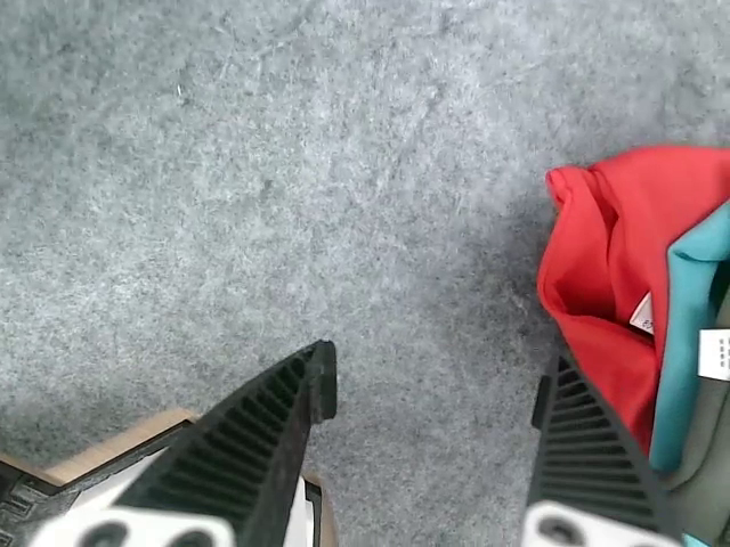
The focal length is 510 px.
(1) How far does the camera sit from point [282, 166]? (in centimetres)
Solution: 20.6 cm.
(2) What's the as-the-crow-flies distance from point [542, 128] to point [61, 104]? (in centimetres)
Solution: 19.0 cm.
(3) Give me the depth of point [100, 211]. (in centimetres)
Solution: 19.9 cm.
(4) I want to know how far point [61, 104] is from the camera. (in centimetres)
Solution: 19.1 cm.
